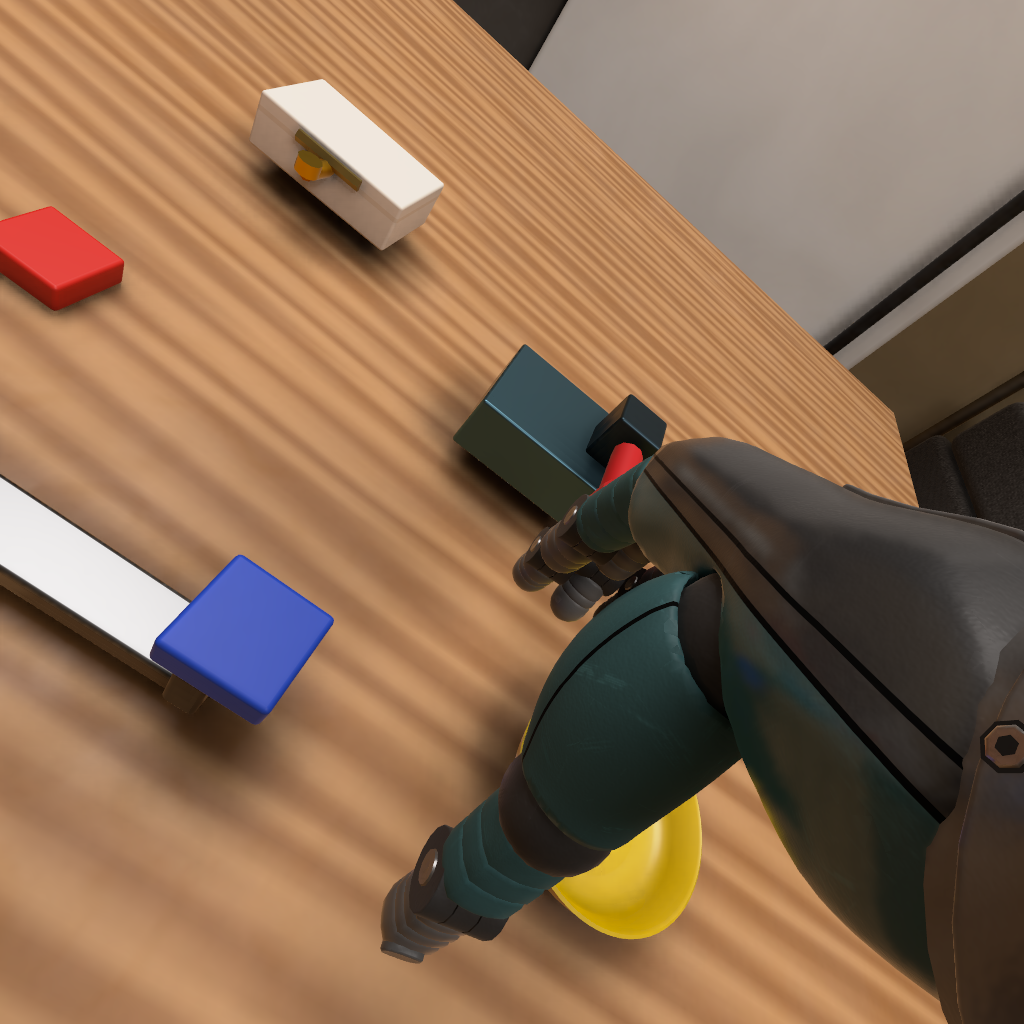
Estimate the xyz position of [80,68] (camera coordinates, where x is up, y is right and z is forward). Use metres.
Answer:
(0.253, -0.246, 0.348)

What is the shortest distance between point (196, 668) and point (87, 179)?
28.3 cm

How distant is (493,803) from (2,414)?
0.238 m

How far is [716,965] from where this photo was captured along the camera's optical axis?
0.274 meters

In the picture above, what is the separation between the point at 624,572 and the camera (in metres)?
0.203

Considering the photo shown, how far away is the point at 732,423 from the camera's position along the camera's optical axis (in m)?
0.590

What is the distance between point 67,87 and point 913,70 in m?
1.302

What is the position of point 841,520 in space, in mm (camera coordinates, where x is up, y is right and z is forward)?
(-1, 41, 75)

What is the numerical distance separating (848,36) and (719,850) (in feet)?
4.383

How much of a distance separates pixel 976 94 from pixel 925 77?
9.0 cm

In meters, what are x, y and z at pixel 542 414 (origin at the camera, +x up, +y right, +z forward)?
(0.053, 0.016, 0.329)

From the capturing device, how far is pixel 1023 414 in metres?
2.057

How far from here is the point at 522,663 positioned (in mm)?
301

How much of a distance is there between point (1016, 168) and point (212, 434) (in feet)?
4.748

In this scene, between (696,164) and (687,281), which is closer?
(687,281)

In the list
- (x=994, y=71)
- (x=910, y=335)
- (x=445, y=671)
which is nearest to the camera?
(x=445, y=671)

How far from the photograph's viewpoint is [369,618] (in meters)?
0.268

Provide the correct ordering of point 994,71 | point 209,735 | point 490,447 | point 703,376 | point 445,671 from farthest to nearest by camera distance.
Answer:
point 994,71 → point 703,376 → point 490,447 → point 445,671 → point 209,735

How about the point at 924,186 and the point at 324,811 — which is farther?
the point at 924,186

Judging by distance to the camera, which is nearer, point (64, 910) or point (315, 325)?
point (64, 910)

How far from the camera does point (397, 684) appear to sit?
259 millimetres

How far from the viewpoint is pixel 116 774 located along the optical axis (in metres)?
0.192

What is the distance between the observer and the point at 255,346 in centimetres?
31.3
